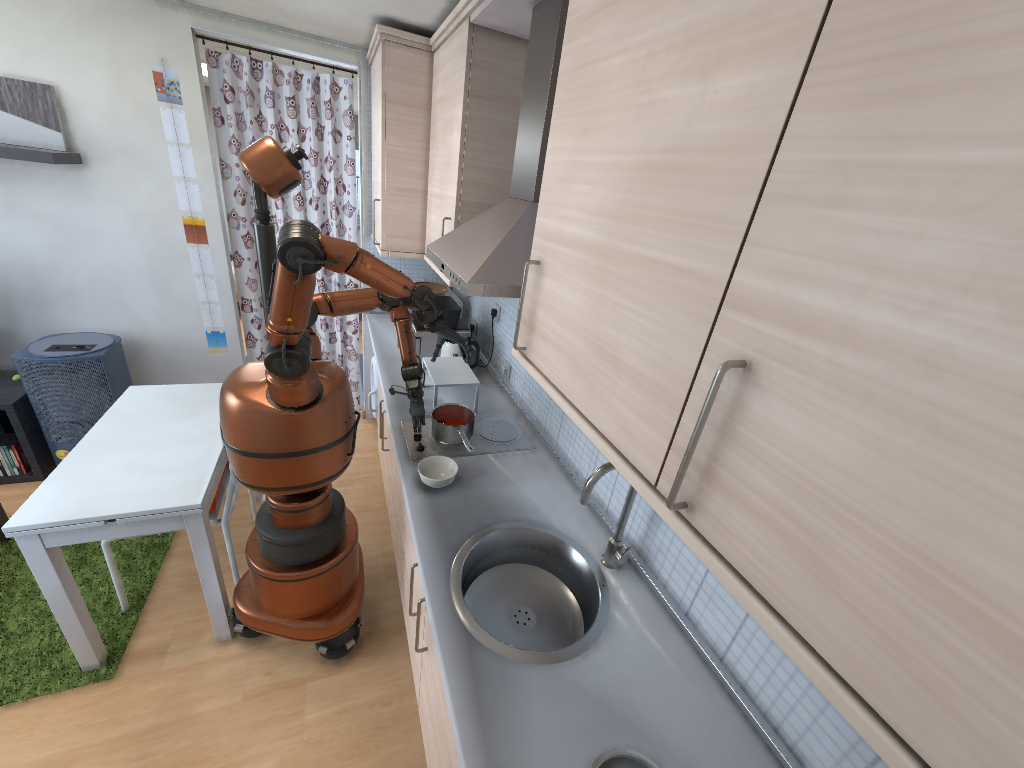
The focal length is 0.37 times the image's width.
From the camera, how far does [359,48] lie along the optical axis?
2.28 meters

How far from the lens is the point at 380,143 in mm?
2017

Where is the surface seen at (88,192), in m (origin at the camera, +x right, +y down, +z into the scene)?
(-2.218, -1.003, 2.158)

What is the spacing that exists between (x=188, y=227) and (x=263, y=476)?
1953 millimetres

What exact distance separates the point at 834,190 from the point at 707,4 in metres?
0.33

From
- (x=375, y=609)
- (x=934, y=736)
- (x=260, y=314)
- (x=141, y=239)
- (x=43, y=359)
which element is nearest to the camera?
(x=934, y=736)

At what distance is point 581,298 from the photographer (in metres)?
0.82

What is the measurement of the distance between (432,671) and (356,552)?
0.69 meters

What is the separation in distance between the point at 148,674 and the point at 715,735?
1.95 m

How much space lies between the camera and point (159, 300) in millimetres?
2474

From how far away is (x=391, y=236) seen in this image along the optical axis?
2.18 metres

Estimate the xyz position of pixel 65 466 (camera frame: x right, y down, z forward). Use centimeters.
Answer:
(-156.0, 28.8, 144.0)

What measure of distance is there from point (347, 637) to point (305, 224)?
1542 millimetres

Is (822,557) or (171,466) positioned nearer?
(822,557)

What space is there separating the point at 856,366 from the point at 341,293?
1.45 metres

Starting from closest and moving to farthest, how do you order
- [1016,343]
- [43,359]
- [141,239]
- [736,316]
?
[1016,343]
[736,316]
[43,359]
[141,239]

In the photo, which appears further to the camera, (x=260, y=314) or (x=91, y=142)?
(x=260, y=314)

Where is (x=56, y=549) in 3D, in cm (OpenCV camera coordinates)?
(-146.3, 53.1, 132.3)

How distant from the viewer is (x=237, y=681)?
156.2cm

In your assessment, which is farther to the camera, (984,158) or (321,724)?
(321,724)

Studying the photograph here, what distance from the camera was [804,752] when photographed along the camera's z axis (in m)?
0.79

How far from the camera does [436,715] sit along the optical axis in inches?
43.58

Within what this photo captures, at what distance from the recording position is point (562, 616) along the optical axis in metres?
1.20
